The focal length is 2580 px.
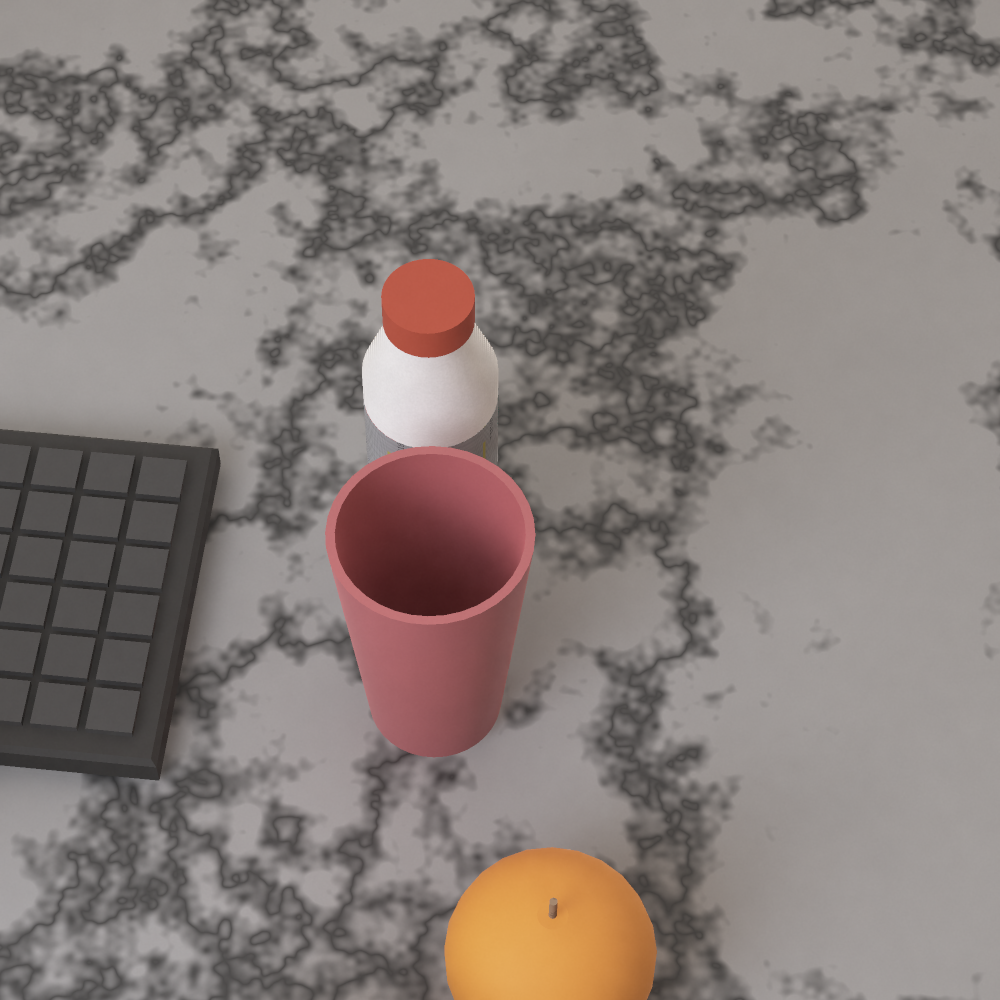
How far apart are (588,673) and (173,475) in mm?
166

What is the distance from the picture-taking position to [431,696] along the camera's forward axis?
838mm

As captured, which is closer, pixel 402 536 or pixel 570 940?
pixel 570 940

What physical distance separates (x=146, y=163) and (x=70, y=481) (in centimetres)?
16.4

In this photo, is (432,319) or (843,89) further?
(843,89)

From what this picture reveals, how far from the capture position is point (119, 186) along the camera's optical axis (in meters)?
1.020

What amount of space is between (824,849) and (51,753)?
0.263 m

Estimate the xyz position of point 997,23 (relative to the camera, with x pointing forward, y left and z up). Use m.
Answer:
(1.070, -0.207, 0.198)

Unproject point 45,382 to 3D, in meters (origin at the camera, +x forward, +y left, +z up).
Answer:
(0.968, 0.171, 0.044)

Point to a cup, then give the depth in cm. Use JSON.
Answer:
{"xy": [431, 563], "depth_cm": 86.8}

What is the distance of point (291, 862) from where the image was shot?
2.832 feet

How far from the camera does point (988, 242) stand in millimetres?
1007

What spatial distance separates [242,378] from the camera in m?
0.970

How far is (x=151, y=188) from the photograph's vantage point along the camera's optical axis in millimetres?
1019

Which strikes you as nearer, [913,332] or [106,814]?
[106,814]

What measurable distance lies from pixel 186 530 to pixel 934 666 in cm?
26.9

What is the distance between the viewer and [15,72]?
41.40 inches

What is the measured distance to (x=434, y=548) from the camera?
861mm
